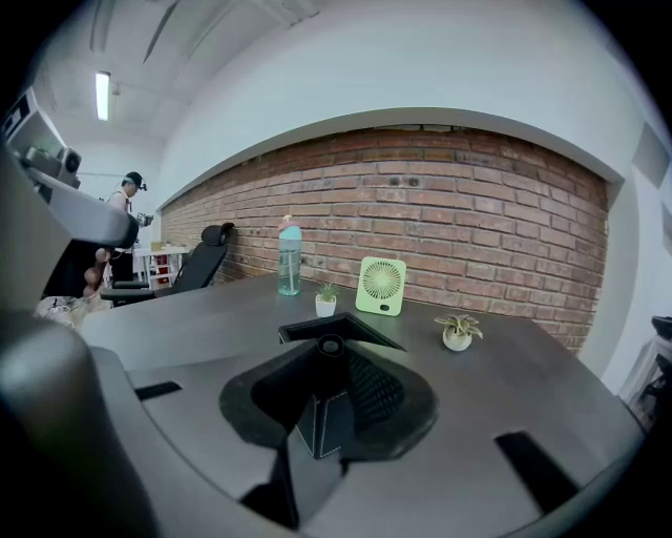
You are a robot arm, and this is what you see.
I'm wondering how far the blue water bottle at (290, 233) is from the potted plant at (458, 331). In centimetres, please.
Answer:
Around 52.3 centimeters.
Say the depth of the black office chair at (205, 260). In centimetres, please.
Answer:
About 81.8 centimeters from the camera.
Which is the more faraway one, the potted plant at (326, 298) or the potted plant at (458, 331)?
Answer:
The potted plant at (326, 298).
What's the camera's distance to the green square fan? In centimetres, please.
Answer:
45.8 centimeters.
